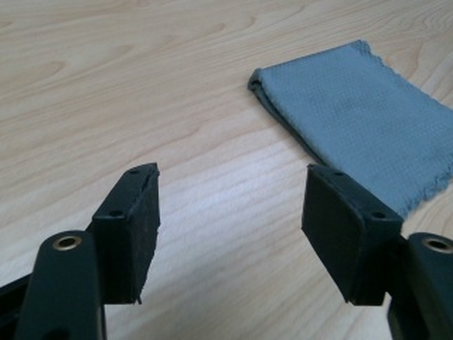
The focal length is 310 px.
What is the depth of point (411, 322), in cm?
6.1
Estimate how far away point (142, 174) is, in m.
0.092
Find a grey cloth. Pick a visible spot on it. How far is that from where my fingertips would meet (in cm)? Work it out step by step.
Where the fingertips would meet: pixel (228, 190), depth ~ 11.4 cm
Grey cloth: pixel (370, 125), depth ~ 19.9 cm
Forward = object depth - fingertip depth = 19.9 - 11.4 = 8.5 cm
Right of the fingertips ~ 9.9 cm
Down from the fingertips ~ -3.7 cm
Straight-line distance = sqrt(forward**2 + right**2 + down**2) = sqrt(8.5**2 + 9.9**2 + (-3.7)**2) = 13.6 cm
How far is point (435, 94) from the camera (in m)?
0.232
